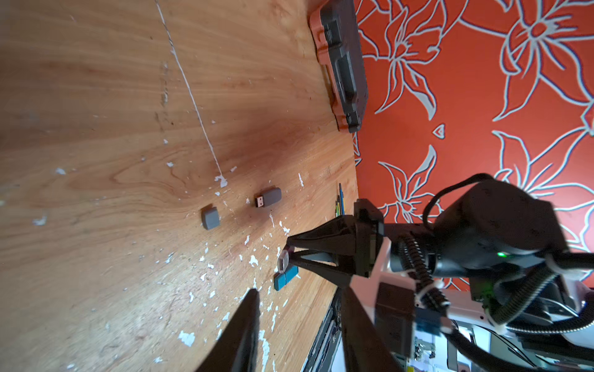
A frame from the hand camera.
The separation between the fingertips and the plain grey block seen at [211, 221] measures 5.5 inches.
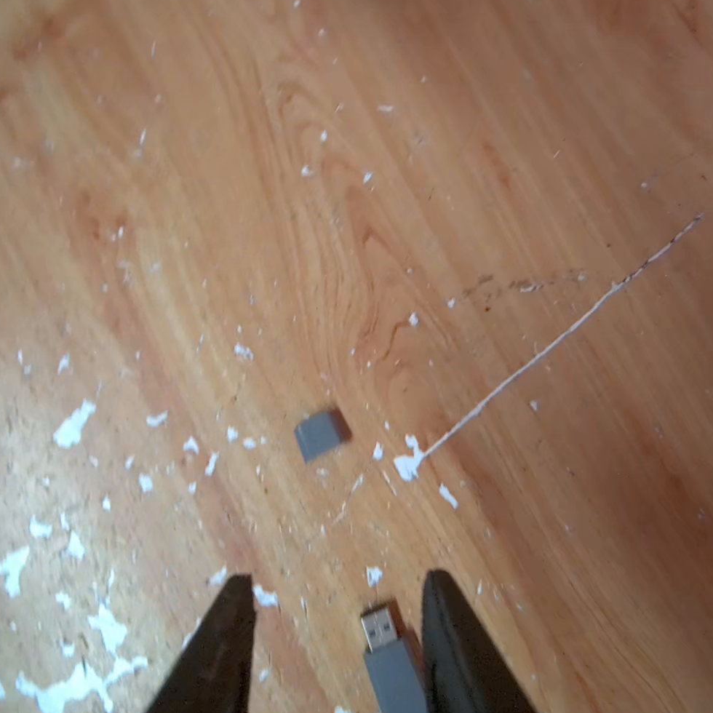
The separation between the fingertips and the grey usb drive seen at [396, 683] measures 5.3 inches.
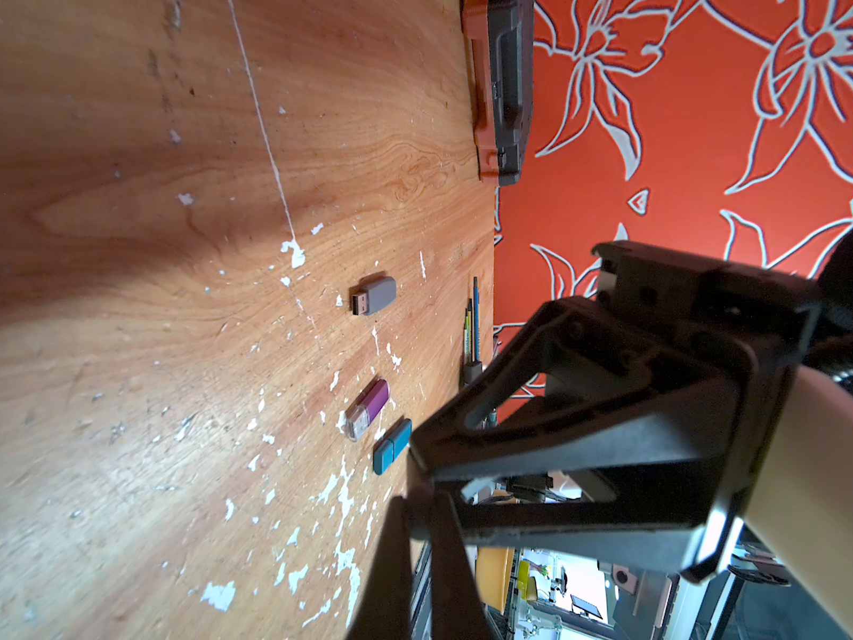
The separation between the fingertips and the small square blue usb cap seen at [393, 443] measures 7.6 inches.
